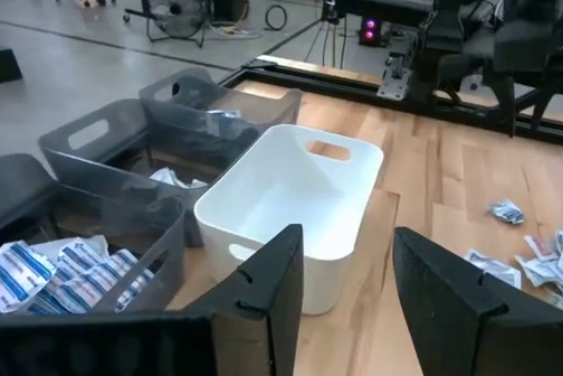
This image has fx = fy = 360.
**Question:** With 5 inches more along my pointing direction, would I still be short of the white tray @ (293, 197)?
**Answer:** yes

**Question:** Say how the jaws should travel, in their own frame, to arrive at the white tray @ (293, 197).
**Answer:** left: 1.7 inches, down: 4.8 inches, forward: 12.5 inches

